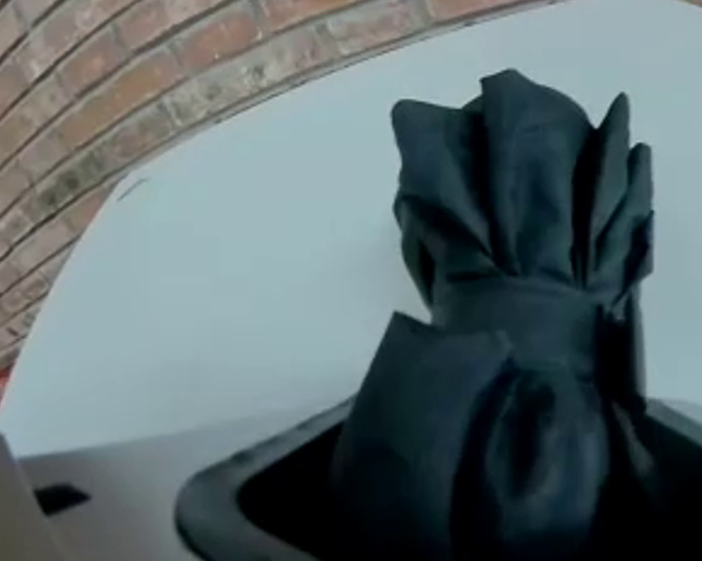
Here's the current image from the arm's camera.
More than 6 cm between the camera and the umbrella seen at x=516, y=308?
yep

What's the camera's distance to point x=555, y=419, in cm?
8.1

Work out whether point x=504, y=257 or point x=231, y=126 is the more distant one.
point x=231, y=126

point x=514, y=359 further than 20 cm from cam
nope

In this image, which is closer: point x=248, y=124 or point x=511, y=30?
point x=511, y=30

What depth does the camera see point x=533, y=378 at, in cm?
8.9

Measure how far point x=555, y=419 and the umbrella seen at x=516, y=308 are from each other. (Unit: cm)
3.1

